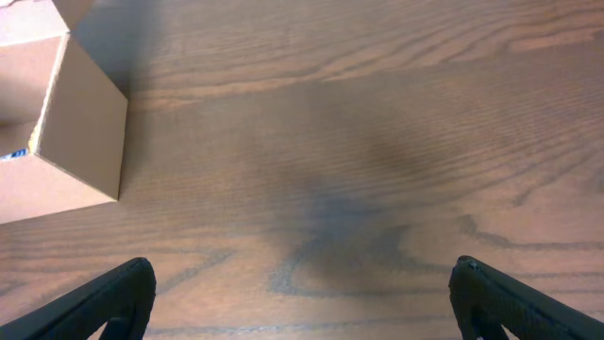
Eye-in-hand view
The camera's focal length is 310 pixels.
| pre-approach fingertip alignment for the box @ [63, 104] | Left 0.199 m; up 0.014 m. |
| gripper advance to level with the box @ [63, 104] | 0.181 m. |
